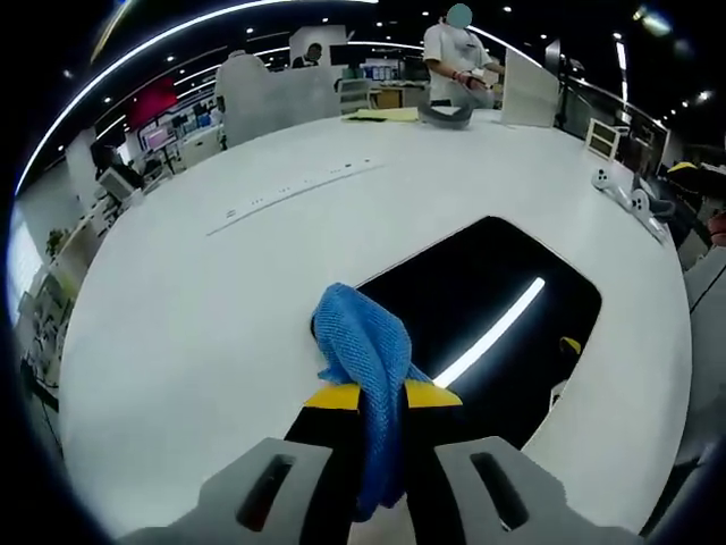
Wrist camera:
Tell me how far it is between the long ruler-like strip at (301,187) and the white table at (204,329). Answer in metres.

Roughly 0.234 metres.

Tell me the distance from the viewpoint to the blue cleaning cloth at (365,346). Answer in metres.

Roughly 0.115 metres.

From the camera's point of view, which is nearer: the white table at (204,329) or the point at (218,368)?

The point at (218,368).

